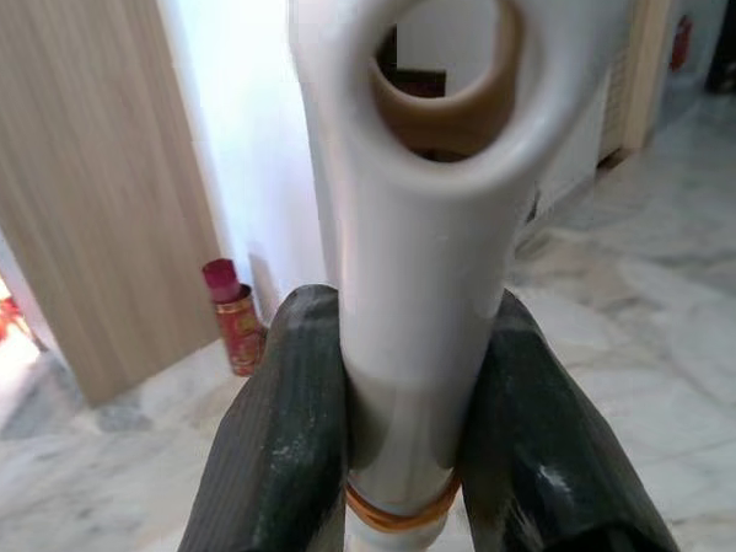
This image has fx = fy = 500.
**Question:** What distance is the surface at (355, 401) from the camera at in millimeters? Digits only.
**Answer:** 72

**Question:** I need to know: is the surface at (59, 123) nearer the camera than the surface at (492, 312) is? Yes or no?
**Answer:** no

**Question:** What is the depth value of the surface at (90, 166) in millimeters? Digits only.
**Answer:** 1045

